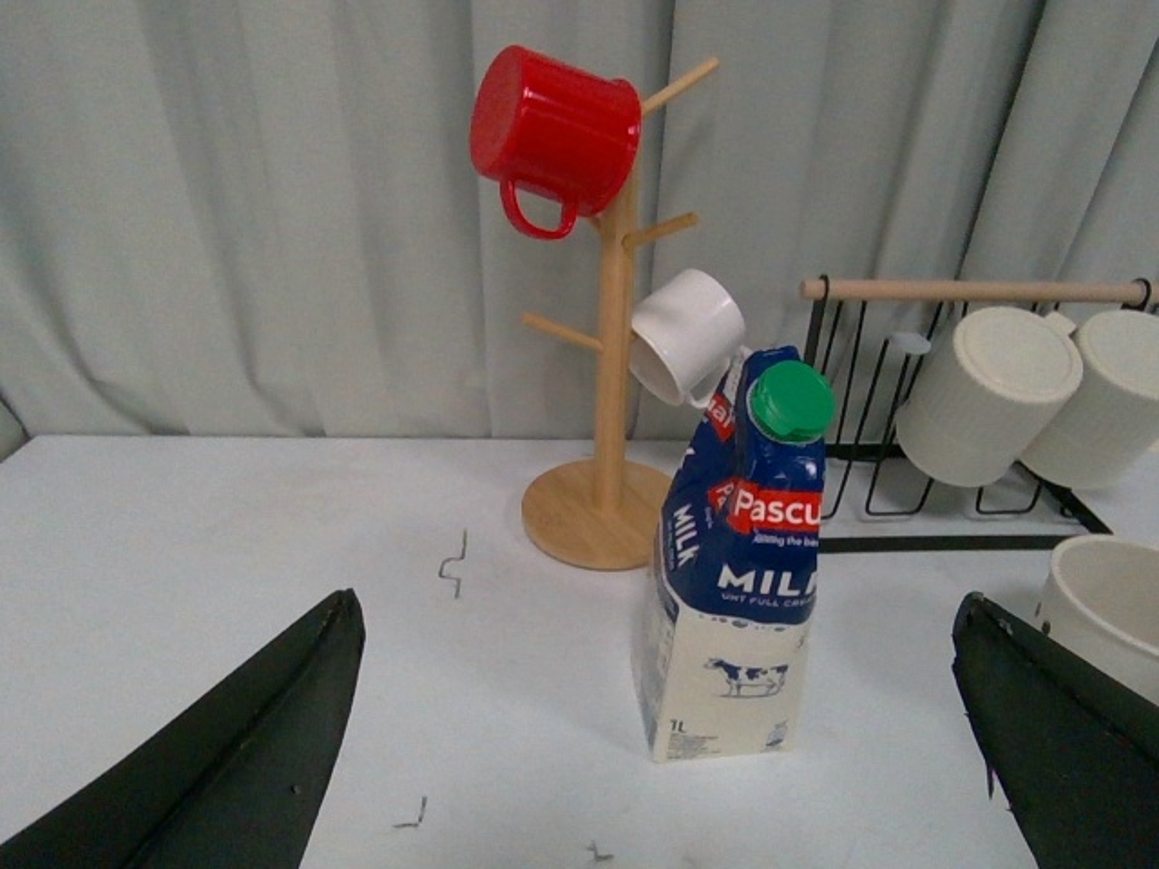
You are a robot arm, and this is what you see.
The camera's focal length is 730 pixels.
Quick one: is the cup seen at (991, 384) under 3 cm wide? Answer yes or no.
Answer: No.
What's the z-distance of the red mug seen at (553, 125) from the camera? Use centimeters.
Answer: I'd say 35.4 cm.
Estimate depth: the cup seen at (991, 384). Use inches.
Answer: About 16.4 in from the camera.
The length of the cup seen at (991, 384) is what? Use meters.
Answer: 0.127 m or so.
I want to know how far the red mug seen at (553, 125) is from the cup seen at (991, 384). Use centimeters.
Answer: 28.6 cm
